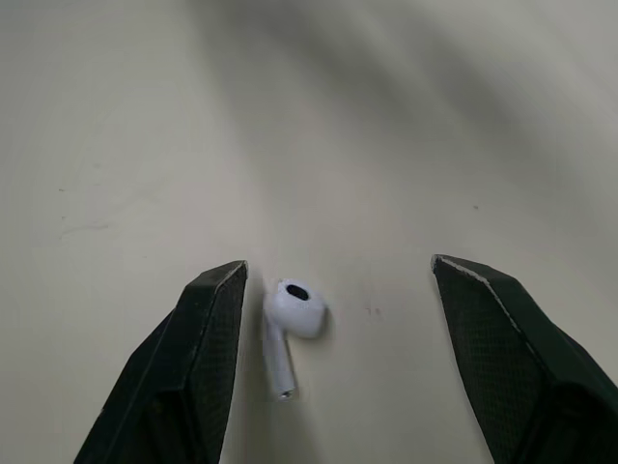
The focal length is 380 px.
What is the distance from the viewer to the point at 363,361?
3.89 inches

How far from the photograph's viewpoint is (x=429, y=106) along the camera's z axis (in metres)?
0.144

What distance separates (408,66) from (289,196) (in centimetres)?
8.0

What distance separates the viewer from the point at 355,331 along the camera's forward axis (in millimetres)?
102

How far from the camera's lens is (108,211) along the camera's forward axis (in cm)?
11.8

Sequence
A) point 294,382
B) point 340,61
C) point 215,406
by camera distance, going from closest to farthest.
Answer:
point 215,406 → point 294,382 → point 340,61

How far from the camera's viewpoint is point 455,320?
90 mm

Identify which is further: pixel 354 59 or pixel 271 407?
pixel 354 59

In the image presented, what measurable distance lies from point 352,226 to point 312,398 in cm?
4.9

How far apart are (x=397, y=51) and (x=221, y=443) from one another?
152 millimetres

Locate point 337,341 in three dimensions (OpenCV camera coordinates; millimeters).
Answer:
(7, 29, 101)

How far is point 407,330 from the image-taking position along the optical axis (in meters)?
0.102

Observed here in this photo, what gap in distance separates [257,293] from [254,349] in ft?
0.050

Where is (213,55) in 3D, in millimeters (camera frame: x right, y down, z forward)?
(-38, -71, 149)

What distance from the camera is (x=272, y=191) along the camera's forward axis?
0.120m

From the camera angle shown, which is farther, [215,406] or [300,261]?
[300,261]

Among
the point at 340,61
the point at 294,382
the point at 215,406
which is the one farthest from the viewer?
the point at 340,61

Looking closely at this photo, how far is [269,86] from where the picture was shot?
0.144 metres

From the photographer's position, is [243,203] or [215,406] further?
[243,203]

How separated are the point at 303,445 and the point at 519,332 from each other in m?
0.058

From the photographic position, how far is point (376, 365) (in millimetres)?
98

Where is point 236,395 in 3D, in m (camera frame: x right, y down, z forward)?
(-0.019, 0.041, 0.095)
